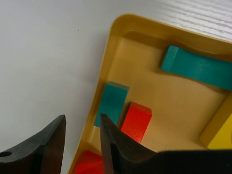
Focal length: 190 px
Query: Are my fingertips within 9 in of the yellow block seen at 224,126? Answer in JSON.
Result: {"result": true}
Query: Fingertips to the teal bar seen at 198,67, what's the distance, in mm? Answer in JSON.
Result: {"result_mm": 126}
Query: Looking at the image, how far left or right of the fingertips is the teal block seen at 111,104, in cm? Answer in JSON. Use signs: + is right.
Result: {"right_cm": 3.0}
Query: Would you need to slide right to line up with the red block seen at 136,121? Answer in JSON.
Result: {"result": true}
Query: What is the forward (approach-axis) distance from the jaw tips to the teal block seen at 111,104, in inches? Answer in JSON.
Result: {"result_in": 1.6}
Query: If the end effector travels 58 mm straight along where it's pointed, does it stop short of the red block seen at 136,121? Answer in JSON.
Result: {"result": false}
